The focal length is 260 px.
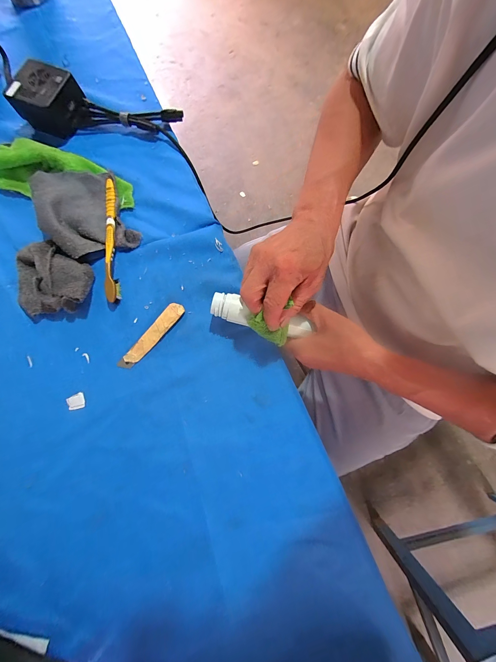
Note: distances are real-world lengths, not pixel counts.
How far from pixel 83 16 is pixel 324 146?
0.53 metres

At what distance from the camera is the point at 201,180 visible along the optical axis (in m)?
1.09

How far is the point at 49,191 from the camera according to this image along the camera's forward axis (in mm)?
350

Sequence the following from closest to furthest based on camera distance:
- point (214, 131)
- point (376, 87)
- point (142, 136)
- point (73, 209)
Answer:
point (376, 87), point (73, 209), point (142, 136), point (214, 131)

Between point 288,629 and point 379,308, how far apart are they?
37.8cm

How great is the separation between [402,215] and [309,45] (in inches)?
57.91

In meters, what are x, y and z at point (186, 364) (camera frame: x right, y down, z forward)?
(-0.079, 0.044, 0.331)

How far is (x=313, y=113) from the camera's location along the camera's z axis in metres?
1.08

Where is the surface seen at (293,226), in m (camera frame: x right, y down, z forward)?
(0.049, -0.113, 0.278)

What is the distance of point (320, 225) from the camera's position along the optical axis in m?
0.27

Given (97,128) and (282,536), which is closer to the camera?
(282,536)

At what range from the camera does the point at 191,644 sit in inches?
10.97

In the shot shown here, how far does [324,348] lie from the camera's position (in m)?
0.30

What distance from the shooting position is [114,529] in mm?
297

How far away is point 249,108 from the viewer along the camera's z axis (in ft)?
3.74

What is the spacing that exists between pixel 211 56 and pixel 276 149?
55.0cm

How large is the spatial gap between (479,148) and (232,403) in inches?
12.90

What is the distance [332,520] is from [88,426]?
12.39 inches

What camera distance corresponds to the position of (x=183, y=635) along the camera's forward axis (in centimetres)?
28.0

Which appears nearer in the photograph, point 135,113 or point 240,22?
point 135,113

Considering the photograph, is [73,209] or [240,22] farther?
[240,22]

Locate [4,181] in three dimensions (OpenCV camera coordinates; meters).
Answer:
(-0.366, -0.225, 0.385)

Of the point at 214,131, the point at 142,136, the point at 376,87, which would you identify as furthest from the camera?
the point at 214,131
